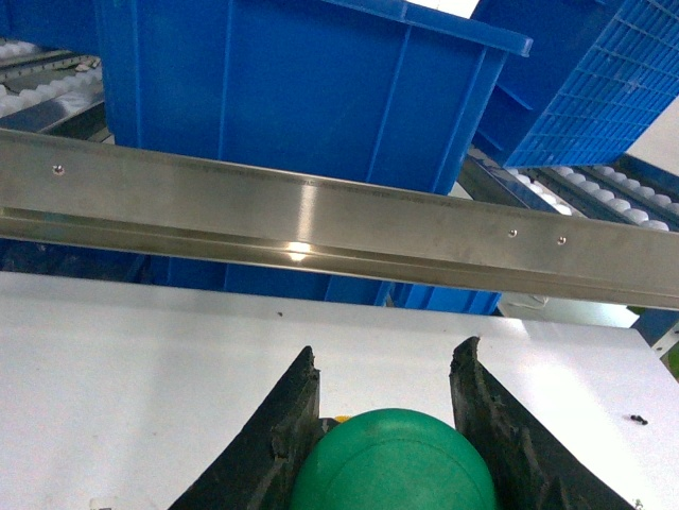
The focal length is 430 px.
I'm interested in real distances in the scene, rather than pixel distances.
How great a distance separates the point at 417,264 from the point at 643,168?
69.3 cm

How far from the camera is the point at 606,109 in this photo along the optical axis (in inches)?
26.90

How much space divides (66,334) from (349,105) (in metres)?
0.33

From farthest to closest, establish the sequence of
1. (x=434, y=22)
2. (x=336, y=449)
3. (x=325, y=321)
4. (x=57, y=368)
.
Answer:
(x=325, y=321) → (x=57, y=368) → (x=434, y=22) → (x=336, y=449)

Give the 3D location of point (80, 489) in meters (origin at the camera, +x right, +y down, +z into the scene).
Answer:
(-0.188, 0.161, 0.299)

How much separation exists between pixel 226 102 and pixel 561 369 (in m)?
0.47

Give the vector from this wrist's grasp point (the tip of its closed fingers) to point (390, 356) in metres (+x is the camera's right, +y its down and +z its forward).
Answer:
(0.038, 0.078, 0.354)

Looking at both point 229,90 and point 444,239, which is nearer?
point 229,90

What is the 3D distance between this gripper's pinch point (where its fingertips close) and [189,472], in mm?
291

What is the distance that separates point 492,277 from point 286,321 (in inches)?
8.79

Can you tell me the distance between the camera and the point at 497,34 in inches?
12.92

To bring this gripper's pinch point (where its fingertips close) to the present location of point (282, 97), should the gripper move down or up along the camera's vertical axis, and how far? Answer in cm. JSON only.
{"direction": "up", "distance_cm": 15.4}

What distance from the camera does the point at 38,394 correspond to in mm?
342

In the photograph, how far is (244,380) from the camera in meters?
0.39

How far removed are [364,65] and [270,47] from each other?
73 millimetres

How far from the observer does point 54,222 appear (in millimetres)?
355

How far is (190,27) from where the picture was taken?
305 mm

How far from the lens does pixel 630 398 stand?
496 mm

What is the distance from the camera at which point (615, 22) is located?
1.667 ft

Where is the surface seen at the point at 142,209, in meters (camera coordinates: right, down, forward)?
(-0.170, -0.043, 0.354)

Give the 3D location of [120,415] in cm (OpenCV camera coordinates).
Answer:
(-18.4, 12.5, 34.3)

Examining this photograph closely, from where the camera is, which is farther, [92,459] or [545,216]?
[545,216]

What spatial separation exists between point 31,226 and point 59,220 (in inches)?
0.96

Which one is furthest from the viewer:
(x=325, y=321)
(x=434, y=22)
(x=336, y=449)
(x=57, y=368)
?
(x=325, y=321)

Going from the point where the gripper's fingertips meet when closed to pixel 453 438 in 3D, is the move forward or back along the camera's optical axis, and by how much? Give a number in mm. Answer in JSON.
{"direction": "back", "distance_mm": 19}

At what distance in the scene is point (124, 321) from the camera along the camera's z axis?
412 mm
